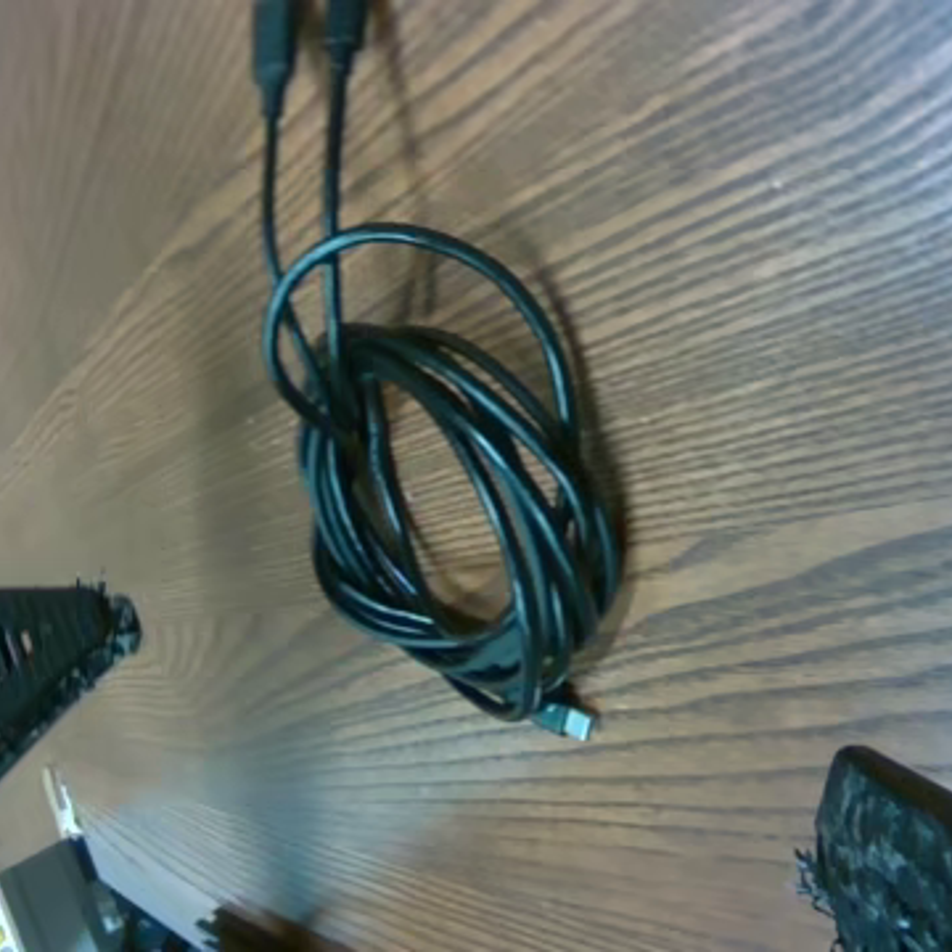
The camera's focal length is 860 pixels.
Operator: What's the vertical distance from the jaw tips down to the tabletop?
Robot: I'd estimate 4.7 inches.
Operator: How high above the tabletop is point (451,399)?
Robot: Its height is 1.0 inches.
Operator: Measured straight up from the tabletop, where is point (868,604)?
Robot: It's 0.0 inches up.
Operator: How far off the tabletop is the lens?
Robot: The camera is at 6.6 inches.
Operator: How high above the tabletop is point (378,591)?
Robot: Its height is 0.7 inches.
